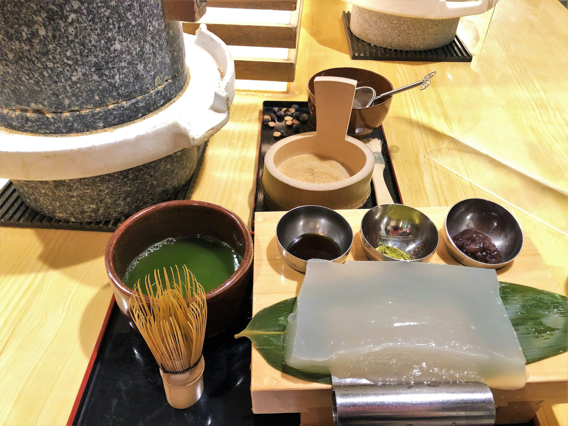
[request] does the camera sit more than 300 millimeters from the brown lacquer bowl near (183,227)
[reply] yes
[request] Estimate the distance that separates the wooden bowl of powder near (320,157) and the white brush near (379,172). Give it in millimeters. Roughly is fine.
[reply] 67 millimeters
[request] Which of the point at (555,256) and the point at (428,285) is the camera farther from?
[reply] the point at (555,256)
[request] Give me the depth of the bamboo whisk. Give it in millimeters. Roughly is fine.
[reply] 374 millimeters
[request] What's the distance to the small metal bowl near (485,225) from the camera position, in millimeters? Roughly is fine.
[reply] 484 millimeters
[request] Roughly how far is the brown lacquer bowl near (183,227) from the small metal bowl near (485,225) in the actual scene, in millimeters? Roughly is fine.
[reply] 281 millimeters
